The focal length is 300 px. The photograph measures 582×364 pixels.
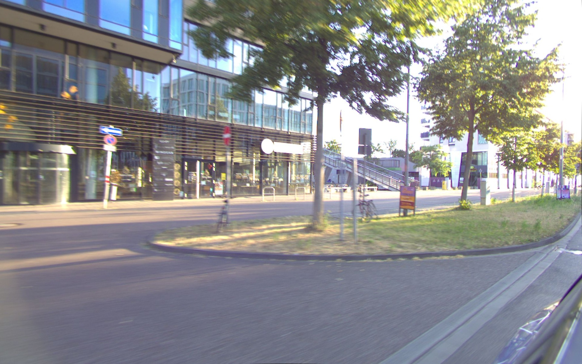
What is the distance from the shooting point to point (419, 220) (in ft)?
31.7

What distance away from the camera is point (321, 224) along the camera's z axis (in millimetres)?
7961

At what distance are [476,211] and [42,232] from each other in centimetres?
1523

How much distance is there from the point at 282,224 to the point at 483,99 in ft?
34.6

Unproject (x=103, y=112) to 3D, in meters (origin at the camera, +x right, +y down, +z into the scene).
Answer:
(-9.66, -3.36, 15.87)

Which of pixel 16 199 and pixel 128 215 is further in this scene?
pixel 16 199

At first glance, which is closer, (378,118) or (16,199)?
(378,118)

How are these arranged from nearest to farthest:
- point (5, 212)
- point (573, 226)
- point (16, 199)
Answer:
1. point (573, 226)
2. point (5, 212)
3. point (16, 199)

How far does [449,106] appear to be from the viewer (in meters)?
15.1

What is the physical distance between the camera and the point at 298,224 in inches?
374

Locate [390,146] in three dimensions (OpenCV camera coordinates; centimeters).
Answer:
(2662, -783, 7708)

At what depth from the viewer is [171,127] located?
18.0 m

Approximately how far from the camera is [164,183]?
57.6 ft

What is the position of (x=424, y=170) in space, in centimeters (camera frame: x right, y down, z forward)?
(2931, -162, 6434)

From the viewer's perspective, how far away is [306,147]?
25121mm

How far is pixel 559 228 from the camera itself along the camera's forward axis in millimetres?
8568

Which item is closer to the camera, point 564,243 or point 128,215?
point 564,243

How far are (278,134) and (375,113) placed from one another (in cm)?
1483

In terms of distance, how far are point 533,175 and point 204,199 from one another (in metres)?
87.2

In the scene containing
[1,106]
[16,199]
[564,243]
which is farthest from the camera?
[1,106]

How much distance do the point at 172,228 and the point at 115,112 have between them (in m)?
11.2

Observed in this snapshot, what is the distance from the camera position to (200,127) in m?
19.3

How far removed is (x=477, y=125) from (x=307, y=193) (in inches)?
529
